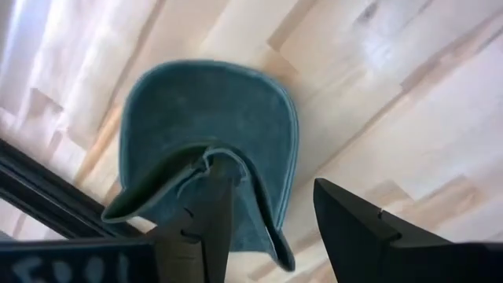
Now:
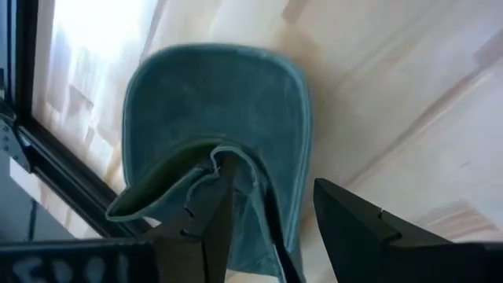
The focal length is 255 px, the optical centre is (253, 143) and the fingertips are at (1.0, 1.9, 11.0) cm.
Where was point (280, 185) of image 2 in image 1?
[269, 179]
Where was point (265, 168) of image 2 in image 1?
[252, 165]
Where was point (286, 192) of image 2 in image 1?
[275, 185]
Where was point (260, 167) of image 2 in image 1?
[249, 165]
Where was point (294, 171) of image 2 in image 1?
[283, 169]
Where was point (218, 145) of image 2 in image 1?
[209, 147]
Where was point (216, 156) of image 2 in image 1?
[208, 157]
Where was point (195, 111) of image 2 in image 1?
[188, 118]
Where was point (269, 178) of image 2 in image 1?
[258, 174]
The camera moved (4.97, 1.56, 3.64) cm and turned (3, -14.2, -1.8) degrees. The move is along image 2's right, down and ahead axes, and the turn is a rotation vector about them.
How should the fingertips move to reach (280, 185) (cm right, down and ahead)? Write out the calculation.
Match in image 1: (269, 179)
Lens distortion: small
With the camera's turn undone = (269, 179) rotated by (-3, 14.2, 1.8) degrees = (334, 196)
Shift in x = 334 - 280 = 54 px
Pixels from centre = 334 - 253 = 81 px
Depth = (focal length * move right - pixels from centre * move ahead) / shift = (255 * 4.97 - 81 * 3.64) / 54 = (1267.35 - 294.84) / 54 = 972.51 / 54 = 18.0 cm
Right of the camera = (x - centre x) * depth / focal length = (280 - 253) * 18.0 / 255 = 1.9 cm
Down from the camera = (y - centre y) * depth / focal length = (185 - 143) * 18.0 / 255 = 3.0 cm
Offset = (right, down, depth) - fingertips = (1.9, 3.0, 18.0) - (1.0, 1.9, 11.0) = (0.9, 1.1, 7.0) cm
Is that point where the fingertips would close? no
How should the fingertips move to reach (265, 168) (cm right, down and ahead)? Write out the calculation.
Match in image 1: (252, 165)
Lens distortion: small
With the camera's turn undone = (252, 165) rotated by (-3, 14.2, 1.8) degrees = (316, 180)
Shift in x = 316 - 265 = 51 px
Pixels from centre = 316 - 253 = 63 px
Depth = (focal length * move right - pixels from centre * move ahead) / shift = (255 * 4.97 - 63 * 3.64) / 51 = (1267.35 - 229.32) / 51 = 1038.03 / 51 = 20.4 cm
Right of the camera = (x - centre x) * depth / focal length = (265 - 253) * 20.4 / 255 = 1.0 cm
Down from the camera = (y - centre y) * depth / focal length = (168 - 143) * 20.4 / 255 = 2.0 cm
Offset = (right, down, depth) - fingertips = (1.0, 2.0, 20.4) - (1.0, 1.9, 11.0) = (0.0, 0.1, 9.4) cm
Is that point where the fingertips would close? no
